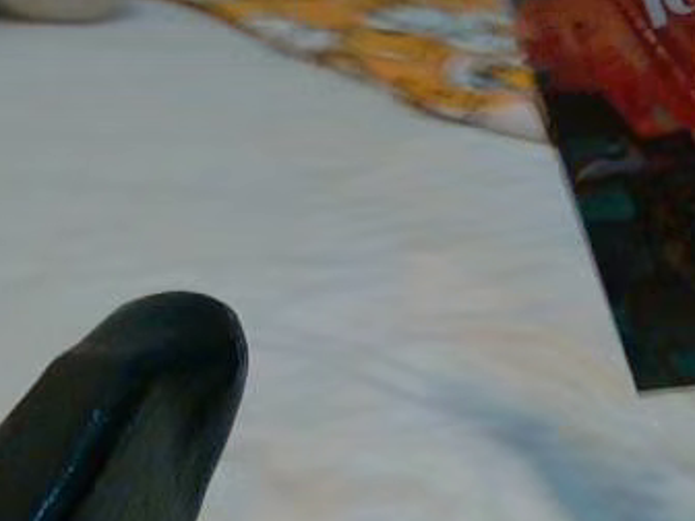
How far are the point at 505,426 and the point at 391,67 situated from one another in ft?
2.02

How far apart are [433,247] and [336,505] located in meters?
0.26

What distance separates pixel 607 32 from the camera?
10.81 inches

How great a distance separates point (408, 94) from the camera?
0.88m

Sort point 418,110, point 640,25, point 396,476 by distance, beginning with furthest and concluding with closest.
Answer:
point 418,110 > point 396,476 > point 640,25

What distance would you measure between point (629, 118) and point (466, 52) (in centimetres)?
76.8

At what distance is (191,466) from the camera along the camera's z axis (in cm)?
9.0

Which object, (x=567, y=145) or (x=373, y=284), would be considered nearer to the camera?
(x=567, y=145)

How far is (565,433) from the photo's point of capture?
0.41 metres

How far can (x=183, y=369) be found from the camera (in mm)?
85

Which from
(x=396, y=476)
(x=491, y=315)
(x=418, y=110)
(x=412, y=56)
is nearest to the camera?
(x=396, y=476)

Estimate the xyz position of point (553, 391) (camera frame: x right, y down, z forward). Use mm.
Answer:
(109, 70, 438)

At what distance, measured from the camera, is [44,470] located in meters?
0.07

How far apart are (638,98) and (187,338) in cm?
22.7

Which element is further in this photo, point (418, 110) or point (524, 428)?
point (418, 110)

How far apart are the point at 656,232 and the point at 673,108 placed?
4.5 centimetres

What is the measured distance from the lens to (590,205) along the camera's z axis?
0.30 meters

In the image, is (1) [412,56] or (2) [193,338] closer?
(2) [193,338]

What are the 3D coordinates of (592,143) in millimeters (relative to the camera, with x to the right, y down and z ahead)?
(88, -42, 294)

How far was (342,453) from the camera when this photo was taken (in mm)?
390

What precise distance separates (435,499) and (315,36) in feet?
2.61

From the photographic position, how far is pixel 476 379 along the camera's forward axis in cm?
44.6

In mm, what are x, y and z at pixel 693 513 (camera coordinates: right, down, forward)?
(156, 114, 365)
